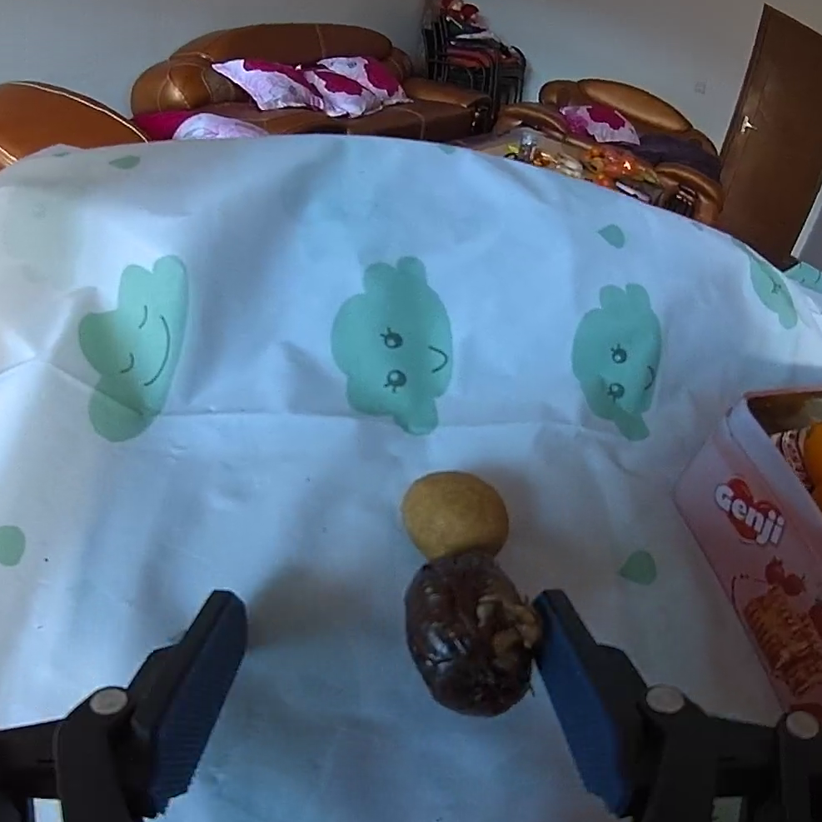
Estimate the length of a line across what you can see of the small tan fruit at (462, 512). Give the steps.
True size ~ 2.8 cm
Opposite edges: (403, 517), (506, 510)
Size in pixels = sqrt((506 - 403)**2 + (517 - 510)**2) = 103 px
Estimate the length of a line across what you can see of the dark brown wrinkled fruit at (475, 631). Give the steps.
True size ~ 2.6 cm
Opposite edges: (416, 664), (527, 604)
Size in pixels = sqrt((527 - 416)**2 + (664 - 604)**2) = 126 px
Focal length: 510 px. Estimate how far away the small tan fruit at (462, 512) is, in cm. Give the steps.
Depth = focal length * true size / size in pixels = 510 * 2.8 / 103 = 13.9 cm
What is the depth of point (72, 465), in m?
0.135
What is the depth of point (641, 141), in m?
2.534
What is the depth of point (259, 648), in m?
0.117
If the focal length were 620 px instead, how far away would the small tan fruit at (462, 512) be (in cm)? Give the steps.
Depth = focal length * true size / size in pixels = 620 * 2.8 / 103 = 16.9 cm
